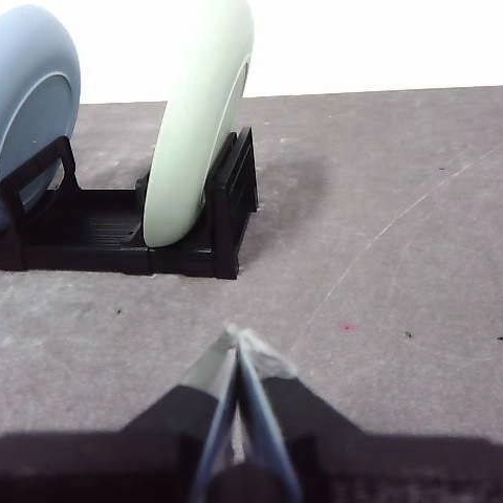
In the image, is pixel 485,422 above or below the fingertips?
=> Pixel 485,422 appears below the fingertips in the image.
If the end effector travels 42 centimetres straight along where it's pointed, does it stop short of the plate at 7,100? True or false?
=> False.
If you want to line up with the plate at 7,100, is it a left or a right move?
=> I'd say left.
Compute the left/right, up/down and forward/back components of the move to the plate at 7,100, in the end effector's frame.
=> Go 15.4 centimetres left, 5.1 centimetres up and 21.8 centimetres forward.
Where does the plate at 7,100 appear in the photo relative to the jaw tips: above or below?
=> The plate at 7,100 appears above the jaw tips in the photo.
